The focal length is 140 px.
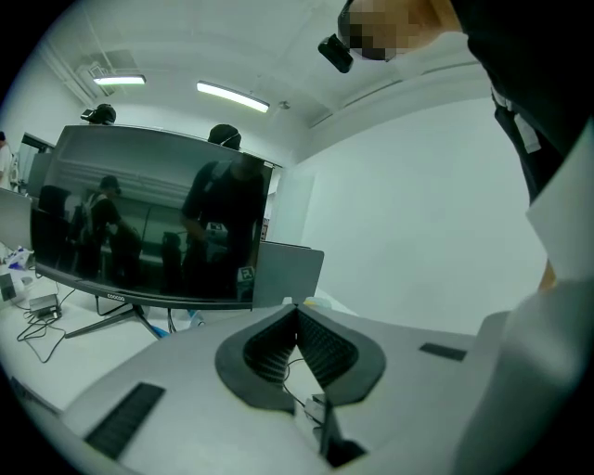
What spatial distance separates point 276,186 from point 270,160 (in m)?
0.64

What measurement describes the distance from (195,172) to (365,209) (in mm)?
1477

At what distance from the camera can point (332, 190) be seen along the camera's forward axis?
182.1 cm

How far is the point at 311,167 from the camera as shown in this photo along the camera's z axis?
2.33 m

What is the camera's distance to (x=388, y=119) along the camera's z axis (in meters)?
1.38

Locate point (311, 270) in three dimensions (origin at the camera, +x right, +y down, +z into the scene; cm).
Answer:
(5.8, 13.4, 54.1)

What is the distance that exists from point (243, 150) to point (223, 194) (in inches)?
107.63

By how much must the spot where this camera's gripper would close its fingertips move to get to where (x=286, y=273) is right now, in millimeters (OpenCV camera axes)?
(-45, 78, 380)

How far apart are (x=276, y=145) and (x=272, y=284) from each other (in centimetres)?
300.3

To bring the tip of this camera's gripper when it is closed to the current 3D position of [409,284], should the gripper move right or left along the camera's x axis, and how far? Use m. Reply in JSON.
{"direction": "right", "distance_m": 0.893}

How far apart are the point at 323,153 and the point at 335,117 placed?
3.341 ft

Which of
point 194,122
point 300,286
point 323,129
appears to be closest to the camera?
point 300,286

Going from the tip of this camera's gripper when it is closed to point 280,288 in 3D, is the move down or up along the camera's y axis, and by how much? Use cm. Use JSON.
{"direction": "down", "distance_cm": 13.8}

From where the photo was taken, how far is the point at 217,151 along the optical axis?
25.6 centimetres

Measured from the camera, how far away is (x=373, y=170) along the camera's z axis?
52.23 inches

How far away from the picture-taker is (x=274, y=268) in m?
0.47

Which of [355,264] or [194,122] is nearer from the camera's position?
[355,264]

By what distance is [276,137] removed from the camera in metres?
2.57

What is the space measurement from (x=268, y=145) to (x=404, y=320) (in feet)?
11.09

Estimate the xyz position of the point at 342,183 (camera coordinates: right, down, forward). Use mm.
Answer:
(585, -688, 1694)

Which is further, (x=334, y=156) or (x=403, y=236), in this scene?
(x=334, y=156)

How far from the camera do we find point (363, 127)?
1746mm

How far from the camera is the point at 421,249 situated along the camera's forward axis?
87.2 cm

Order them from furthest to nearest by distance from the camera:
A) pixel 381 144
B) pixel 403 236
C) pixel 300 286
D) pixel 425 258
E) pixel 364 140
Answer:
pixel 364 140 > pixel 381 144 > pixel 403 236 > pixel 425 258 > pixel 300 286

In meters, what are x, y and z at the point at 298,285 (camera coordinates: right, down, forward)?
(0.007, 0.189, 0.523)

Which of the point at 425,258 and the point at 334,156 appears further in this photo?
the point at 334,156

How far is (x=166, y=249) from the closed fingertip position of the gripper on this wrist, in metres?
0.28
